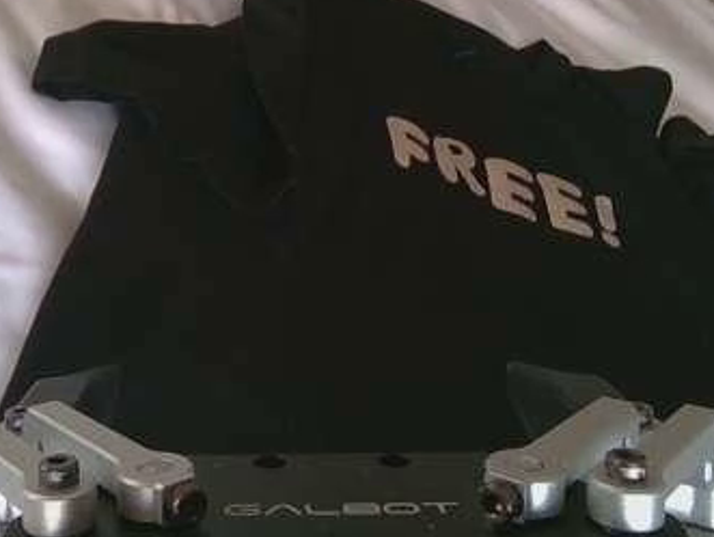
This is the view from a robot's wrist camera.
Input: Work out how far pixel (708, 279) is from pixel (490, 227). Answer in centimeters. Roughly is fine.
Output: 16 centimeters
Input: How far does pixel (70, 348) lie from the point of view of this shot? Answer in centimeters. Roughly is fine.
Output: 32 centimeters
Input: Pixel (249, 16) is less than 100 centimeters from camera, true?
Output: yep
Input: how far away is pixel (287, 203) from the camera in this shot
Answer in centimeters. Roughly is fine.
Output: 44 centimeters
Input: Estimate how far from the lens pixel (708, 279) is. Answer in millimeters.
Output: 581 millimeters
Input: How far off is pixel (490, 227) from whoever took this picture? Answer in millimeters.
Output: 521 millimeters
